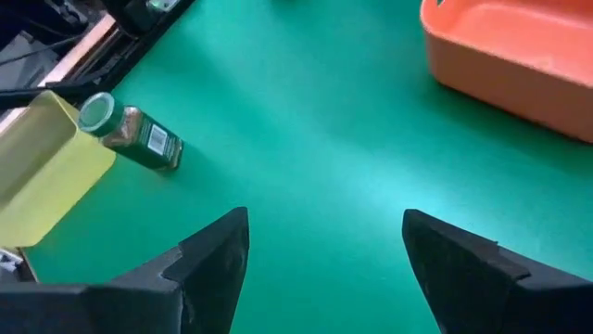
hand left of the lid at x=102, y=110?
No.

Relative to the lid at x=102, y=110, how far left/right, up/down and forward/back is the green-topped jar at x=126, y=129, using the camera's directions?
Right 1.6cm, then down 1.6cm, then forward 1.4cm.

